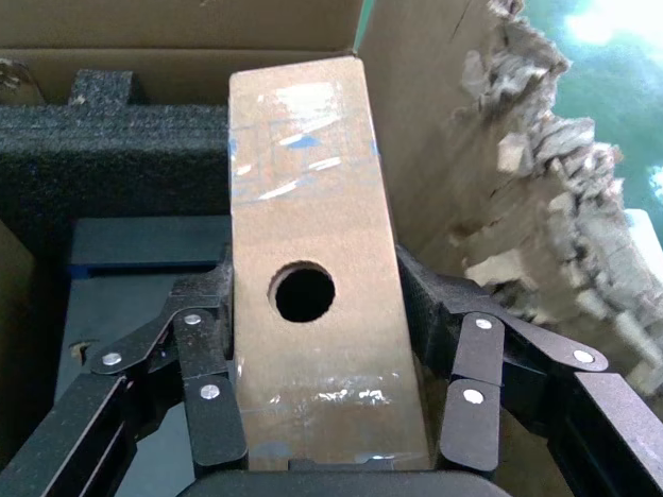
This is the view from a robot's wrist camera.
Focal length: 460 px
* **distance camera to the surface at 63,204:** 13in
* **3D distance between the surface at 605,161 and the surface at 350,380:** 4in
* **proximity winner the surface at 325,407 vs the box seen at 311,185:** The surface at 325,407
* **point-to-point distance the surface at 325,407–the box seen at 311,185:** 3in
* **sensor-to-surface at 486,212 distance:** 7in
* **distance camera to the surface at 350,380:** 5in
